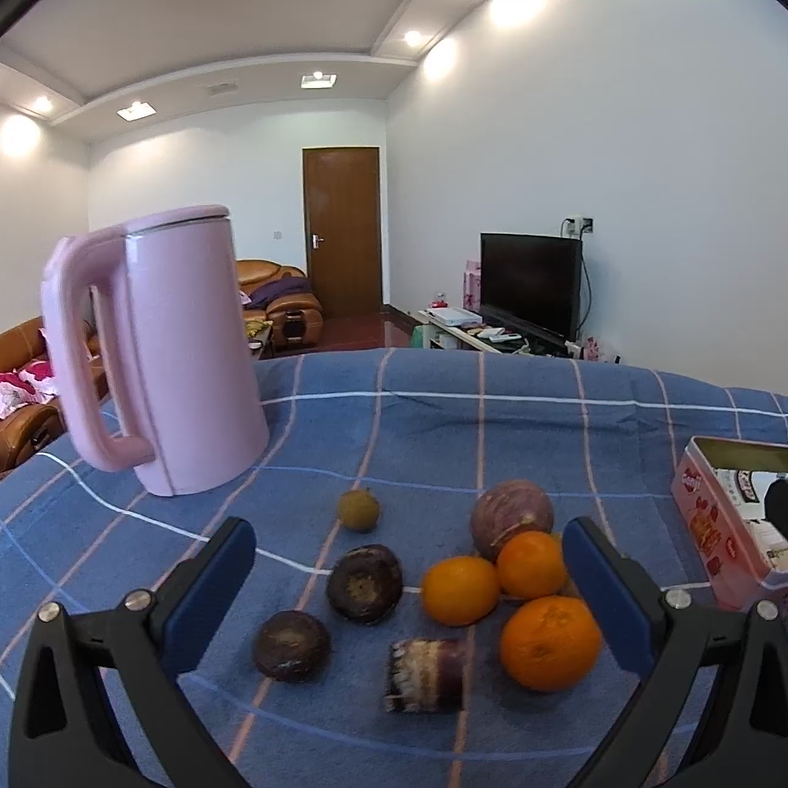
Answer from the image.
To approach the tall pink kettle at [176, 358] from the side away from the small brown fruit at [359, 510], do I come in from the left or right, in the camera view?
left
To reach the purple-red round fruit at [512, 516] starting at the tall pink kettle at [176, 358], which would be the wrong way to move in the image, right or left?
left
If a scanner read this picture from top to bottom, which of the small brown fruit at [359, 510] or the tall pink kettle at [176, 358] would get scanned first?
the tall pink kettle
